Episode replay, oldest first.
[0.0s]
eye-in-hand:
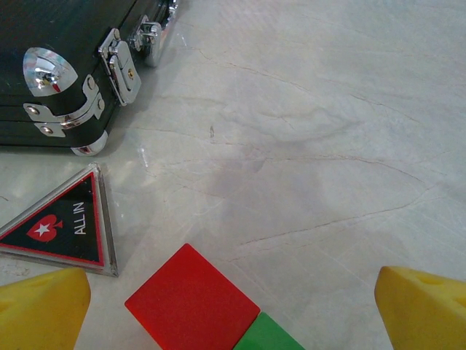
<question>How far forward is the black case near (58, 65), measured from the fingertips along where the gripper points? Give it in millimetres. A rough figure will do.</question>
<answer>Approx. 69mm.</answer>
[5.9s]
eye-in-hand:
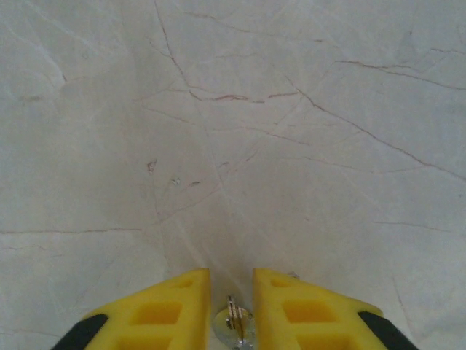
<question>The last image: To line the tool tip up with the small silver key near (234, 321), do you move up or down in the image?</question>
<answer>Down.</answer>
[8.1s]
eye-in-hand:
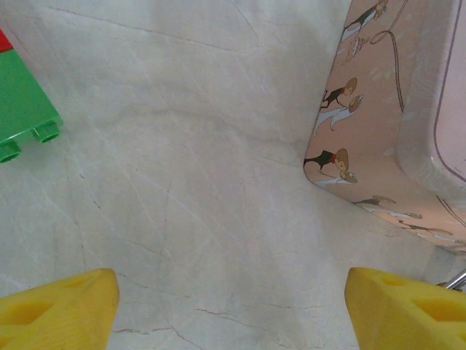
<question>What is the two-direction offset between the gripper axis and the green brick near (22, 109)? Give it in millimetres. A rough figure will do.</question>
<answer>Left: 79mm and up: 48mm.</answer>
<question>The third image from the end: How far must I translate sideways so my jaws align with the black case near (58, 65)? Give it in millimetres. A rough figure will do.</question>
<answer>Left: 78mm.</answer>
